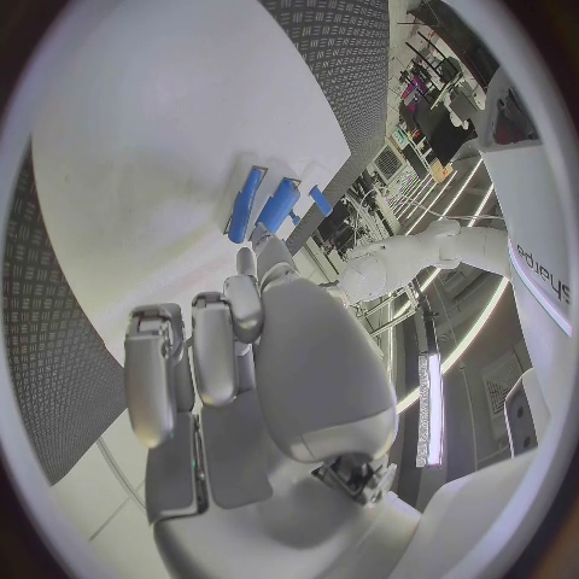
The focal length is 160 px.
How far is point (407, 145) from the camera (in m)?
2.189
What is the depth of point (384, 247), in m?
0.370
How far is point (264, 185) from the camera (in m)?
0.128
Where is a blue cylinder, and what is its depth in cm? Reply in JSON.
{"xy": [278, 208], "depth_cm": 14.0}
